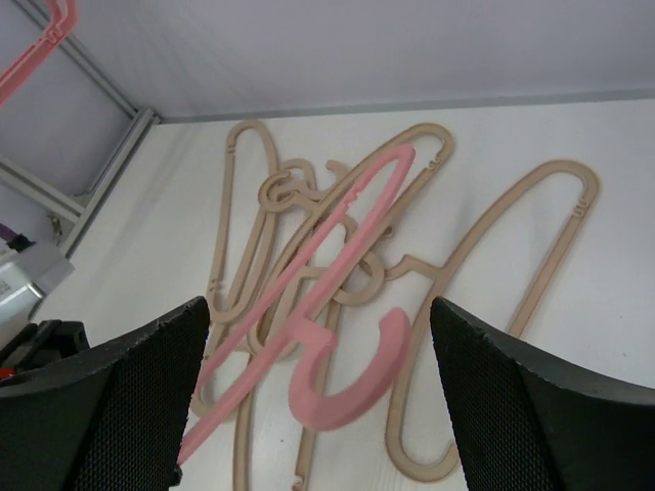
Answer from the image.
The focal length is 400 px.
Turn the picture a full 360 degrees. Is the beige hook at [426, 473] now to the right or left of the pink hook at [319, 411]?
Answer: right
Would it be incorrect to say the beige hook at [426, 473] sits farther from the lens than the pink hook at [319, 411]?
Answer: no
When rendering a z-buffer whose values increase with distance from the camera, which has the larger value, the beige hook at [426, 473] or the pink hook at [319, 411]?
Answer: the beige hook
